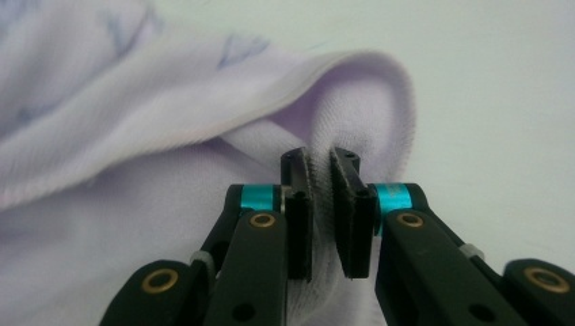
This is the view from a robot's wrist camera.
What is the depth value of the garment seen at (168, 102)? 13.1 centimetres
Which has the larger distance to the camera, the spot at (357, 125) or the spot at (395, 232)? The spot at (357, 125)
Which is nearest the camera out of the spot at (261, 237) and the spot at (45, 31)? The spot at (261, 237)
Quick one: how much further out is the spot at (448, 166) than the spot at (404, 281)? 8.4 centimetres
Distance from the spot at (357, 125) to the garment seen at (168, 102)? 8.3 centimetres
Need depth of the spot at (53, 55) from the camera. 14.1 centimetres
Judging from the image, how far is the spot at (448, 166) from the spot at (261, 237)? 11.7 centimetres
